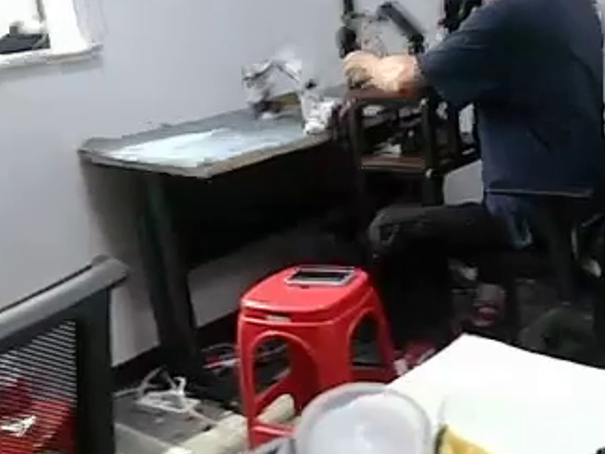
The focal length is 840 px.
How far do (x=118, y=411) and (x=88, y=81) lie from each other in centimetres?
86.6

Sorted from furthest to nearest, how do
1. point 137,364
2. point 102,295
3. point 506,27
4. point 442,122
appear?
point 137,364 → point 442,122 → point 506,27 → point 102,295

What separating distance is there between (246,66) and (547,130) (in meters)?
1.197

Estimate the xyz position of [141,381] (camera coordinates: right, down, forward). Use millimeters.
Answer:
(-431, 418, 2316)

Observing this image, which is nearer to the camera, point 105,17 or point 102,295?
point 102,295

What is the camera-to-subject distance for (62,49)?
7.615 ft

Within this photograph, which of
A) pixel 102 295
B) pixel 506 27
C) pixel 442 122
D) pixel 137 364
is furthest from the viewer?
pixel 137 364

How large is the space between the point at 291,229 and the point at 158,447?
78.1 centimetres

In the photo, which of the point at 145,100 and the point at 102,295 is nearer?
the point at 102,295

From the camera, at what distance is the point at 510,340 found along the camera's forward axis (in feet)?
6.573

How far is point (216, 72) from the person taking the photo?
2.576m

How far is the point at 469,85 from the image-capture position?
67.51 inches

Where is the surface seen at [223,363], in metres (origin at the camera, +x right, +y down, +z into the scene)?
(-0.212, 0.368, 2.300)

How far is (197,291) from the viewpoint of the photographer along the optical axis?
2.375m

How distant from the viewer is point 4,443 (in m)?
0.622

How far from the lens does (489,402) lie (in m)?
0.700

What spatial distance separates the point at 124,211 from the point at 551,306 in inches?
46.23

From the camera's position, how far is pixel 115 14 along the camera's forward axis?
2373 millimetres

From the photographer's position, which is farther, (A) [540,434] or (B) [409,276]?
(B) [409,276]

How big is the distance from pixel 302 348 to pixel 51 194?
0.876 m

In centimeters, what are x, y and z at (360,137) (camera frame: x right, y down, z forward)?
(14.0, -21.3, 203.4)

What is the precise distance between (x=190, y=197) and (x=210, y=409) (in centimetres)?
54.9

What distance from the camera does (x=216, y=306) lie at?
242.1 cm
